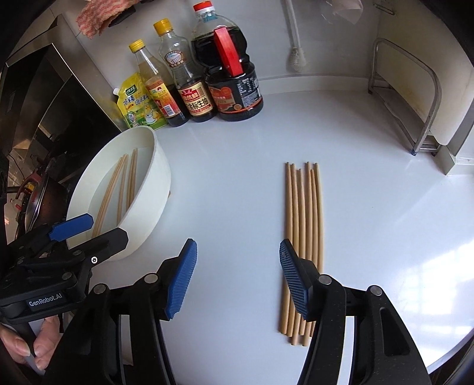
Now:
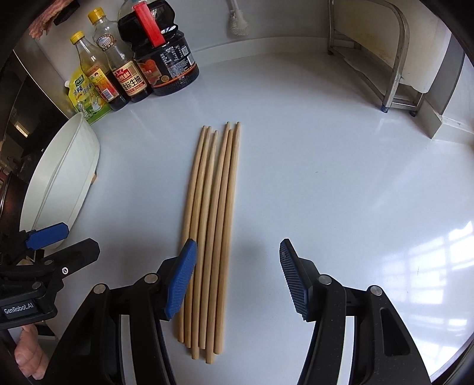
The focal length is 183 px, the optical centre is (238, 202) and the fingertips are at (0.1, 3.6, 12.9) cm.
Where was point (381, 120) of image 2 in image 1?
[409, 161]
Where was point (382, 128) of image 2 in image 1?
[410, 167]
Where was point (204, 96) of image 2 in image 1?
[266, 128]
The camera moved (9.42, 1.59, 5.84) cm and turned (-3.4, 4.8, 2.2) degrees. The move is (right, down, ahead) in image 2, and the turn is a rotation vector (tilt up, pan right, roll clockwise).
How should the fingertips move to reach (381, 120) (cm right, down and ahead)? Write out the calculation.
Match in image 1: (409, 161)
Lens distortion: too large to triangulate
Depth by eye ≈ 17.0 cm
Right of the camera ≈ 19.2 cm
Down from the camera ≈ -11.0 cm
From the fingertips = (right, down, depth) − fingertips = (19.2, -11.0, 17.0) − (0.1, 3.6, 12.9) = (19.1, -14.6, 4.1) cm
Is that point where the fingertips would close? no
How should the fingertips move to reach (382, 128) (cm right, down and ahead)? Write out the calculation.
Match in image 1: (410, 167)
Lens distortion: too large to triangulate
Depth by eye ≈ 16.5 cm
Right of the camera ≈ 18.7 cm
Down from the camera ≈ -9.6 cm
From the fingertips = (right, down, depth) − fingertips = (18.7, -9.6, 16.5) − (0.1, 3.6, 12.9) = (18.6, -13.2, 3.6) cm
Is that point where the fingertips would close? no
